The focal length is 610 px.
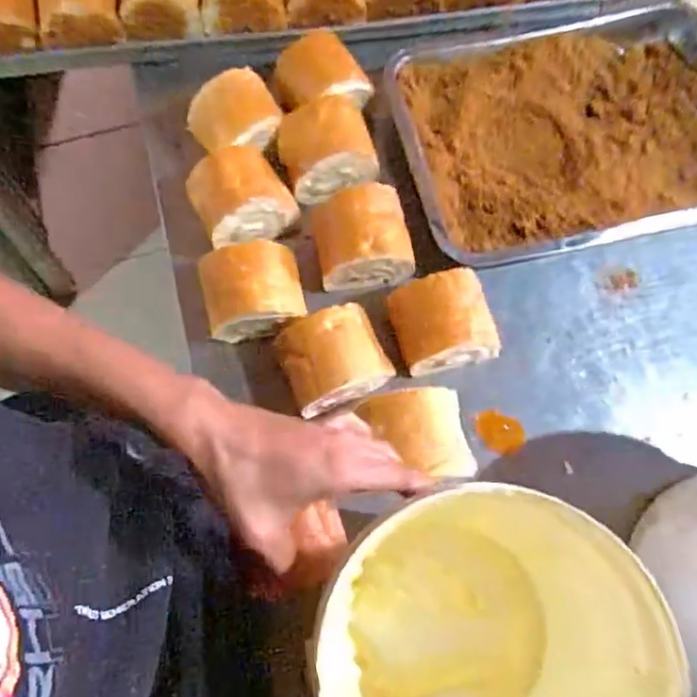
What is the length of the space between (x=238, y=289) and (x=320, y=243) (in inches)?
3.37

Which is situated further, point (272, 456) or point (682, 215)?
point (682, 215)

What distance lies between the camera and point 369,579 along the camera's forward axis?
495 mm

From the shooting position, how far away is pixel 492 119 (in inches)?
25.50

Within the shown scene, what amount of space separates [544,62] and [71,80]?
146.4 cm

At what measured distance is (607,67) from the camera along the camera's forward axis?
0.67m

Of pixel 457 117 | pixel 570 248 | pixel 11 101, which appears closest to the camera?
pixel 570 248

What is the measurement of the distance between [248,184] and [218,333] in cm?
14.3

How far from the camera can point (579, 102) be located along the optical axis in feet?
2.17

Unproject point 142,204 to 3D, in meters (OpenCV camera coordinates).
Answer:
(-0.549, -0.380, 1.615)

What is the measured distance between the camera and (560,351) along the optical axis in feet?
1.95

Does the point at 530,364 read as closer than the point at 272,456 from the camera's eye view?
No

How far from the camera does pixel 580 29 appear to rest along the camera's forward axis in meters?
0.67

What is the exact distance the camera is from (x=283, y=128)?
23.92 inches

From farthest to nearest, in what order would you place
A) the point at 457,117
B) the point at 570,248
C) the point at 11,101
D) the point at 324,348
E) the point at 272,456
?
1. the point at 11,101
2. the point at 457,117
3. the point at 570,248
4. the point at 324,348
5. the point at 272,456

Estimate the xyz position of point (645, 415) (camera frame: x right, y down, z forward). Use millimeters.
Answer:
(273, 63, 569)

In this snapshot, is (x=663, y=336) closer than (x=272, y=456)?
No

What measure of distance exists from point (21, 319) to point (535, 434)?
432 mm

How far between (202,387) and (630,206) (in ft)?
1.48

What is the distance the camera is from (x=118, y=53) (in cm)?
68.8

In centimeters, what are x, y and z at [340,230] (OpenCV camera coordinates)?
(-0.8, -10.3, 54.3)

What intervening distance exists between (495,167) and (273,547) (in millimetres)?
462

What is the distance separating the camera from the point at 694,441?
56.0cm
